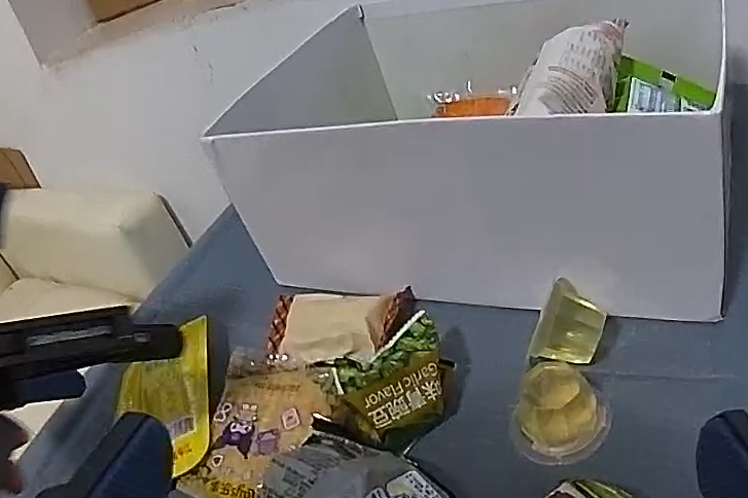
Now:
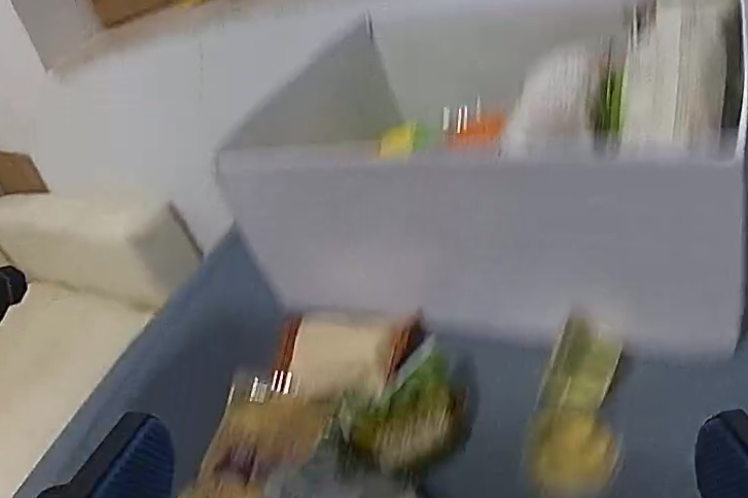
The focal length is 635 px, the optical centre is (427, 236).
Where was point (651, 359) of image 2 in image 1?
[636, 326]
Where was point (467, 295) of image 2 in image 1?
[456, 268]
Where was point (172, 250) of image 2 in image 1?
[163, 240]
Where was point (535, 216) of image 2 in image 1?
[522, 186]
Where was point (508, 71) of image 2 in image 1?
[496, 58]
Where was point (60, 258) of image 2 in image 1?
[53, 251]
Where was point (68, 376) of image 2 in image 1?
hidden
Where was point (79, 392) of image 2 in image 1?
hidden
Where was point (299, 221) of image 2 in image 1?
[293, 198]
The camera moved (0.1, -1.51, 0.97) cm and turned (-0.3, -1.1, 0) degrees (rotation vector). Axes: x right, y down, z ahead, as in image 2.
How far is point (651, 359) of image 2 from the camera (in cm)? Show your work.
Same point in image 1: (636, 326)
Lens distortion: too large to triangulate
Depth ≈ 29.7 cm
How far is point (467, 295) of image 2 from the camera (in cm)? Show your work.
Same point in image 1: (456, 268)
Lens distortion: small
With the camera's turn undone = (456, 268) rotated by (0.3, 1.1, 0) degrees = (468, 265)
Shift in y = 265 - 295 = -30 px
Pixels from centre = 265 - 236 = 29 px
Depth = (focal length · move down - pixels from centre · move ahead) / shift = (635 · (-1.51) - 29 · 0.97) / (-30) = (-958.85 - 28.13) / (-30) = -986.98 / (-30) = 32.9 cm
